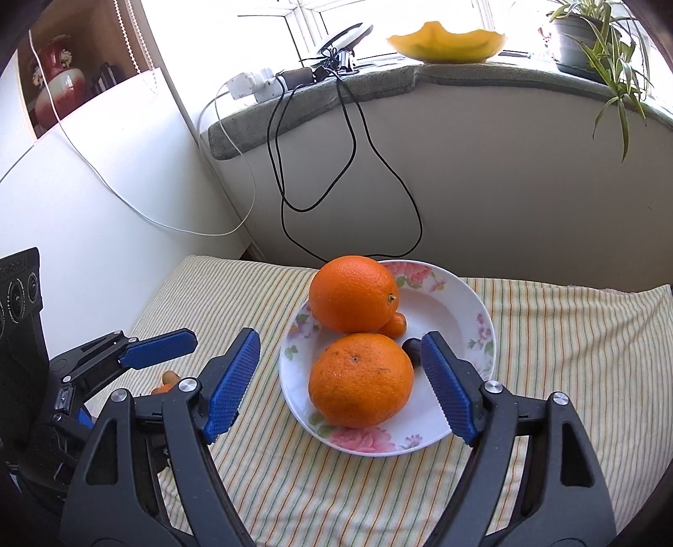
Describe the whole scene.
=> A plate with two large orange fruits and a couple of smaller items sits on a striped cloth, with black and blue robot grippers around it. Behind it is a window sill holding a yellow bowl, a potted plant and some plugs with cables hanging down. At the upper left, a red vase stands in an open shelf.
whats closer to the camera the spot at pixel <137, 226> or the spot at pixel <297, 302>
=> The nearer one is the spot at pixel <297, 302>.
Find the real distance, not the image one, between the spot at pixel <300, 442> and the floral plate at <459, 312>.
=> Approximately 17.5 cm.
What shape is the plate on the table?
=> Round
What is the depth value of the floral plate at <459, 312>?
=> The depth is 20.1 cm.
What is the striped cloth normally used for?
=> Covering a table
